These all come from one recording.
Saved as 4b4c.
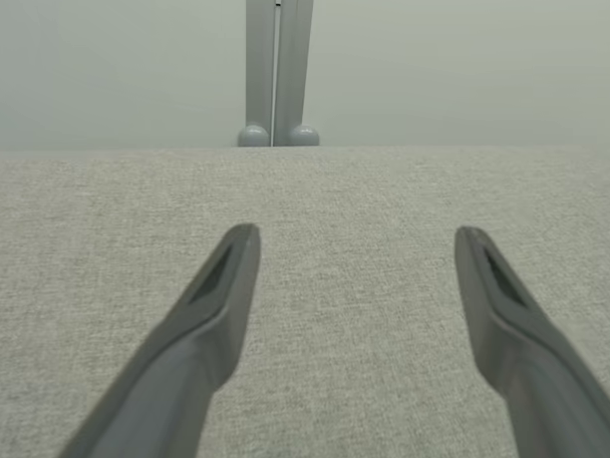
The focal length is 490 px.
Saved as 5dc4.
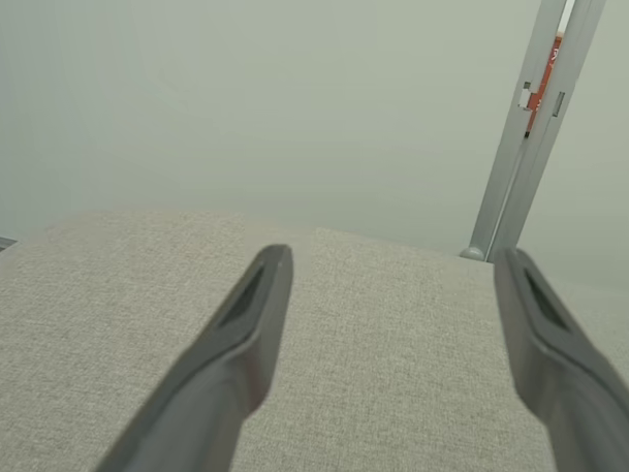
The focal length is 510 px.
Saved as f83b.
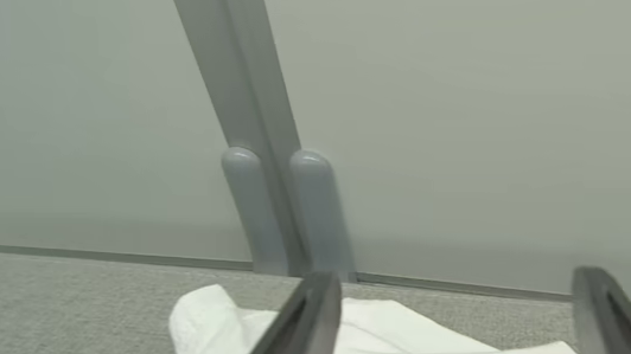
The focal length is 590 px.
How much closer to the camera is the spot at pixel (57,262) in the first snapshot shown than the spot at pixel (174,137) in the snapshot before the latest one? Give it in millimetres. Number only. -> 601
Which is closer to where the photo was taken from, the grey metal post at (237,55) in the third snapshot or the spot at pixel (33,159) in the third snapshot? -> grey metal post at (237,55) in the third snapshot
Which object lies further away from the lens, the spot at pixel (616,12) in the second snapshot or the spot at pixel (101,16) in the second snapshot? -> spot at pixel (101,16) in the second snapshot
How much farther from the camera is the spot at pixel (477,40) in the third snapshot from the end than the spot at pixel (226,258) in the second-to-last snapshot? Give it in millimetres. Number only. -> 191
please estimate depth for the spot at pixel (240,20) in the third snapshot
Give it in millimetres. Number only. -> 491
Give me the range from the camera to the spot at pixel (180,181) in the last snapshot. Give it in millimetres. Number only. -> 630
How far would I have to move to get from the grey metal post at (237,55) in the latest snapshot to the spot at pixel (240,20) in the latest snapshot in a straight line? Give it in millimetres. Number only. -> 32
